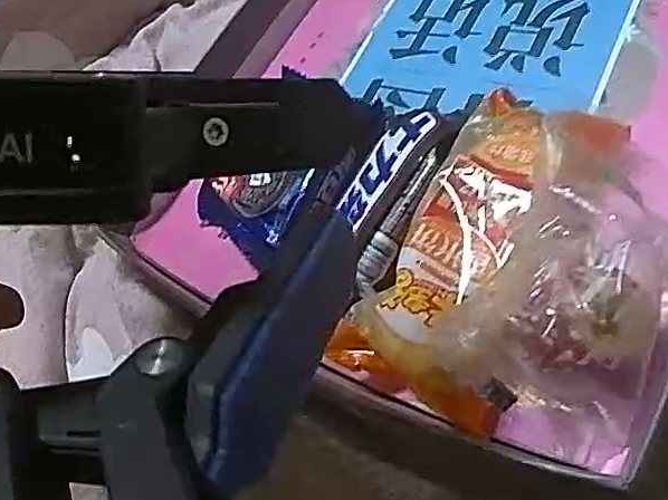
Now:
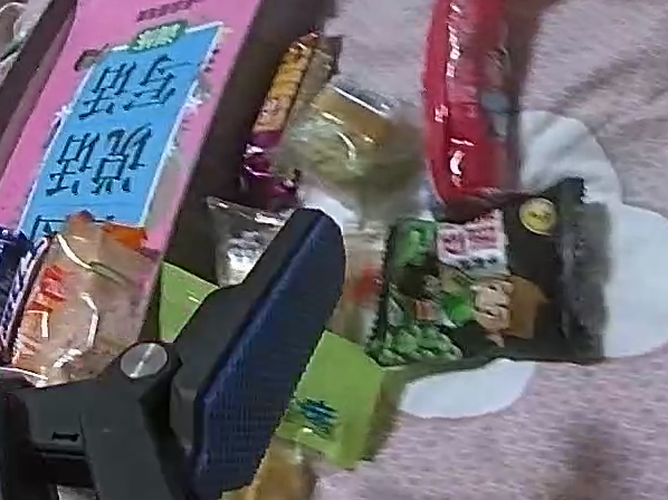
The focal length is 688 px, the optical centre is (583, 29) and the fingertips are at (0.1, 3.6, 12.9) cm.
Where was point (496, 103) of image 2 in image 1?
out of view
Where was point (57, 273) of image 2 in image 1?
[485, 169]
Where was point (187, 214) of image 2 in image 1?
out of view
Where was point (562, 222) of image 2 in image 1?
out of view
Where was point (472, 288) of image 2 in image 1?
out of view
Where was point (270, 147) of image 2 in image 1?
out of view
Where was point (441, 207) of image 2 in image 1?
out of view
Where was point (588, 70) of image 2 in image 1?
out of view
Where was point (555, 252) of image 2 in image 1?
out of view
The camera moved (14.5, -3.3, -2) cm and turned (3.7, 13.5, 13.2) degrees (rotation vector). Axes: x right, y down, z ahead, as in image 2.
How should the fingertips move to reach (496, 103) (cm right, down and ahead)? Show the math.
Match in image 1: out of view, so can't triangulate
Depth ≈ 21.0 cm
Right of the camera = (x - centre x) × depth / focal length = (496 - 583) × 21.0 / 688 = -2.7 cm
Down from the camera = (y - centre y) × depth / focal length = (103 - 29) × 21.0 / 688 = 2.3 cm
Offset = (right, down, depth) - fingertips = (-2.7, 2.3, 21.0) - (0.1, 3.6, 12.9) = (-2.8, -1.3, 8.1) cm
Between the fingers? no
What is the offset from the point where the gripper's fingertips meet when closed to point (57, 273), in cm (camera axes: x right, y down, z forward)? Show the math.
Match in image 1: (485, 169)
Lens distortion: too large to triangulate
Depth ≈ 19.8 cm
Right of the camera ≈ -20.7 cm
Down from the camera ≈ 9.6 cm
Offset = (right, down, depth) - fingertips = (-20.7, 9.6, 19.8) - (0.1, 3.6, 12.9) = (-20.8, 6.0, 6.9) cm
Between the fingers? no
